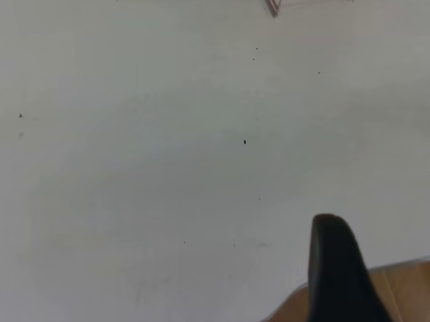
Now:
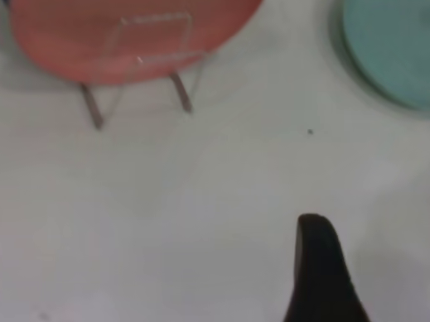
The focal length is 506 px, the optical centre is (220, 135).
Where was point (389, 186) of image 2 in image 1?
out of view
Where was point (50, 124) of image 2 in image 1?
[238, 14]
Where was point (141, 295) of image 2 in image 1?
[314, 132]
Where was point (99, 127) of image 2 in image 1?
[275, 15]
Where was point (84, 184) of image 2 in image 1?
[265, 54]
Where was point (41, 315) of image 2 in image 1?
[238, 141]
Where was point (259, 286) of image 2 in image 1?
[423, 131]
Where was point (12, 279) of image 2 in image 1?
[217, 116]
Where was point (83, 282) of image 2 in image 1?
[268, 121]
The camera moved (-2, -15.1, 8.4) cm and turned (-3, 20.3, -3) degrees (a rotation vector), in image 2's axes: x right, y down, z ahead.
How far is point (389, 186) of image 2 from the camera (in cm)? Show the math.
Same point in image 1: out of view, so can't triangulate
Estimated depth ≈ 51.0 cm
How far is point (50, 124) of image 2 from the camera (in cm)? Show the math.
Same point in image 1: (238, 14)
Lens distortion: small
Corrected for the turn = (238, 14) rotated by (3, -20.3, 3) degrees = (60, -25)
Parallax in y = -25 - 124 = -149 px
Pixels from centre = -25 - 135 = -160 px
Depth = (focal length × move down - pixels from centre × move ahead) / parallax = (506 × (-15.1) - (-160) × 8.4) / (-149) = (-7640.6 - (-1344)) / (-149) = -6296.6 / (-149) = 42.3 cm
